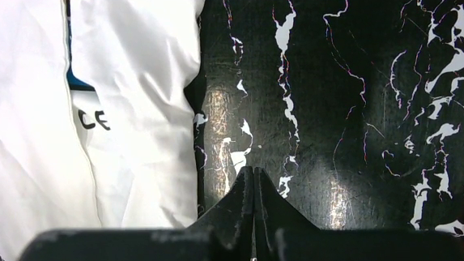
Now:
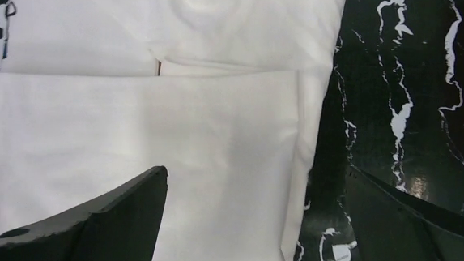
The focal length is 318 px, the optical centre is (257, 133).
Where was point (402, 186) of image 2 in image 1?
[289, 98]
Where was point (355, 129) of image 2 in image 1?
[241, 45]
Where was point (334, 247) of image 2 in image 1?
[232, 154]
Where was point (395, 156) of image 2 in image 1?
[281, 68]
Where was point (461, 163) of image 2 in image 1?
[346, 72]
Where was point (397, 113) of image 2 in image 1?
[280, 24]
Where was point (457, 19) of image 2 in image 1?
out of view
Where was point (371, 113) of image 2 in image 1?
[255, 28]
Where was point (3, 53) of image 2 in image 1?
out of view
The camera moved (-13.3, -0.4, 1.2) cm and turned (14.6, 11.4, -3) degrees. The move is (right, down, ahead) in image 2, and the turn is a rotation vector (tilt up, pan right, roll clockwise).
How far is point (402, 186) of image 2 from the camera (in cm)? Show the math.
In image 1: (289, 98)
Lens distortion: small
With the camera's turn undone = (289, 98) rotated by (-14.6, -11.4, 3) degrees = (225, 180)
Shift in x = 225 − 402 = -177 px
Pixels from centre = 225 − 257 = -32 px
Depth = (focal length × move right − pixels from centre × move ahead) ÷ shift = (318 × (-13.3) − (-32) × 1.2) ÷ (-177) = (-4229.4 − (-38.4)) ÷ (-177) = -4191 ÷ (-177) = 23.7 cm
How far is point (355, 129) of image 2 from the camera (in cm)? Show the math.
In image 1: (241, 45)
Lens distortion: small
With the camera's turn undone = (241, 45) rotated by (-14.6, -11.4, 3) degrees = (180, 125)
Shift in x = 180 − 355 = -175 px
Pixels from centre = 180 − 257 = -77 px
Depth = (focal length × move right − pixels from centre × move ahead) ÷ shift = (318 × (-13.3) − (-77) × 1.2) ÷ (-175) = (-4229.4 − (-92.4)) ÷ (-175) = -4137 ÷ (-175) = 23.6 cm
